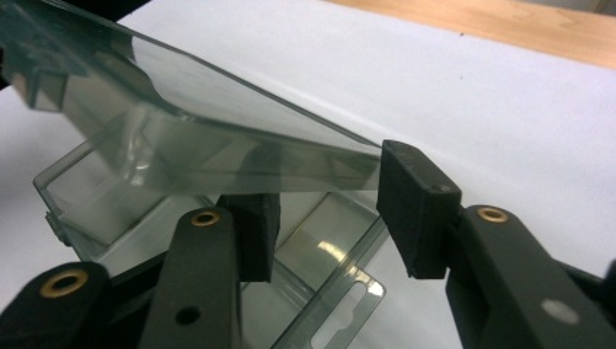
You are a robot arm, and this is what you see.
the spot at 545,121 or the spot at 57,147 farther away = the spot at 57,147
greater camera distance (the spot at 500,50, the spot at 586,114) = the spot at 500,50
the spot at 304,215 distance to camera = 19 centimeters
